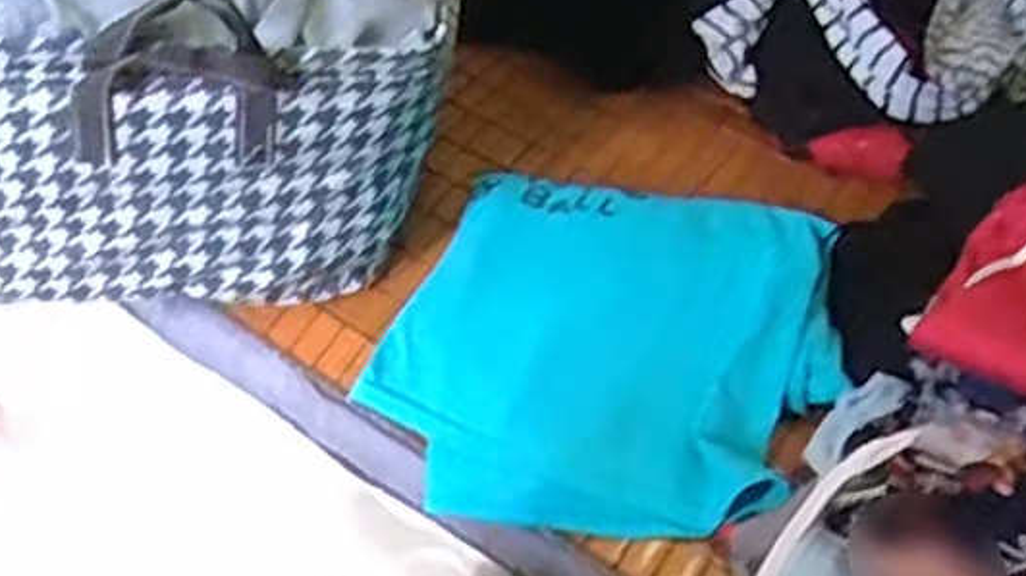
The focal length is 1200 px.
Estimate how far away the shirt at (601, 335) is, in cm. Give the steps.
Edge pixels: (351, 385), (850, 385)
Physical size ≈ 29.8 cm
Size in the image = 850 - 351 = 499 px
Depth = focal length · physical size / size in the image = 1200 · 29.8 / 499 = 71.7 cm
